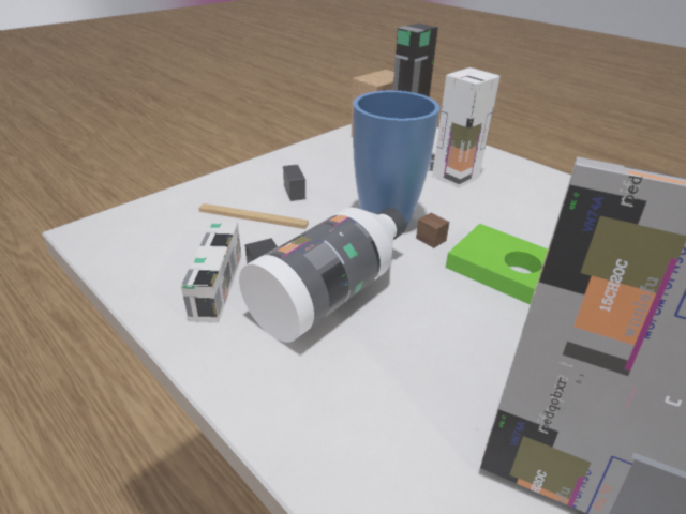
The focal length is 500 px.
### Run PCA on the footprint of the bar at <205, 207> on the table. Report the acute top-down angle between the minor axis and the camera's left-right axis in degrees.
76

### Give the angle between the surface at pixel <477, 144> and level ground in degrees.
90

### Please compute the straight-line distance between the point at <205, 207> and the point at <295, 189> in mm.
102

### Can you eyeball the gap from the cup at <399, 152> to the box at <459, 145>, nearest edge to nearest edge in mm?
81

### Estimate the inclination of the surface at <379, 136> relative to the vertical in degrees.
1

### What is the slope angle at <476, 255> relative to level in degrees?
0

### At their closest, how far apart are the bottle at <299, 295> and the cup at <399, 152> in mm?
15

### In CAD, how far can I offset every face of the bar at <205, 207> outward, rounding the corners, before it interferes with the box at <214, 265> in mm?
63

